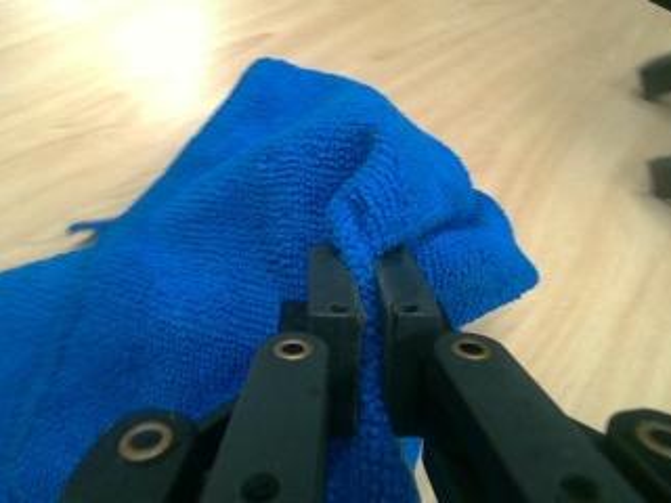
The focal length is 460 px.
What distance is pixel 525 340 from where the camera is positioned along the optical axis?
18.3cm

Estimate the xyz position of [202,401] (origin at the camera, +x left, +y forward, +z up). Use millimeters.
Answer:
(34, 113, -38)

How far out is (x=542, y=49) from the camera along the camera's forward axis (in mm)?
318

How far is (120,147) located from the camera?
0.195 meters

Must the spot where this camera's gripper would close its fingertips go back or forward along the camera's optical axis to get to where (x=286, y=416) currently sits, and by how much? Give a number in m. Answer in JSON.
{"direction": "back", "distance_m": 0.057}

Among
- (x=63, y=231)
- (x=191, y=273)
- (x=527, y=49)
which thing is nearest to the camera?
(x=191, y=273)

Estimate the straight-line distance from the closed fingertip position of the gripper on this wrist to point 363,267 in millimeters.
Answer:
16

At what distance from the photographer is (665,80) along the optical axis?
0.966ft

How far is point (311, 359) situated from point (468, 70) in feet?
0.871

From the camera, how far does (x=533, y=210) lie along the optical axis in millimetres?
226

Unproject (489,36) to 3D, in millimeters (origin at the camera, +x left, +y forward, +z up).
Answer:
(-104, 313, 146)

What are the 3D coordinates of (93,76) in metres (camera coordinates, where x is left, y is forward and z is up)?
(0.120, 0.216, 0.086)

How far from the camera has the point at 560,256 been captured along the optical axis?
212 mm

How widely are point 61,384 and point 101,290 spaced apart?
0.094 feet

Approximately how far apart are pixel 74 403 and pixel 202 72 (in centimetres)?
17.9

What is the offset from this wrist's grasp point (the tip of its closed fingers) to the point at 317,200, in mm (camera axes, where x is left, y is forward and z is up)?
(8, 14, 22)

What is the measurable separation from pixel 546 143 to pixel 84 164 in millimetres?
235

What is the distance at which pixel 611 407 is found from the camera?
0.574 ft

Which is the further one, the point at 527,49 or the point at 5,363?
the point at 527,49

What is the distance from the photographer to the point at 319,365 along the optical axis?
6.7 centimetres

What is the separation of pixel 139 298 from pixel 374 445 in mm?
82

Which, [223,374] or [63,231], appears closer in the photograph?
[223,374]

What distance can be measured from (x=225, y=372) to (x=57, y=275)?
7.4cm

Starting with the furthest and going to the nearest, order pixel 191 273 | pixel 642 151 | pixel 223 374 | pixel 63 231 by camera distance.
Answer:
pixel 642 151, pixel 63 231, pixel 191 273, pixel 223 374

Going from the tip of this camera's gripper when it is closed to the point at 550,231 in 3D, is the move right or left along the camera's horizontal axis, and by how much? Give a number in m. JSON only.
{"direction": "right", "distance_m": 0.098}

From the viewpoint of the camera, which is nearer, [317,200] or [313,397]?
[313,397]

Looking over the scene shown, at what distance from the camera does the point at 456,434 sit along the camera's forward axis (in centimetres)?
6.8
